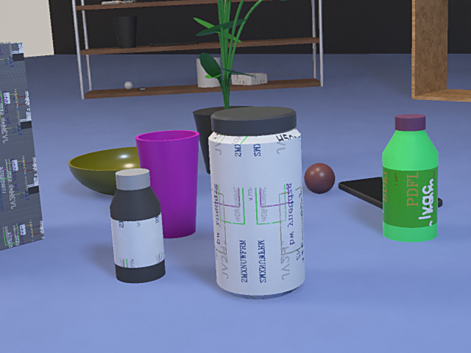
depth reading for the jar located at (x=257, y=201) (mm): 567
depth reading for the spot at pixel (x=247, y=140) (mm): 559
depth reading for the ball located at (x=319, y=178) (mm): 902
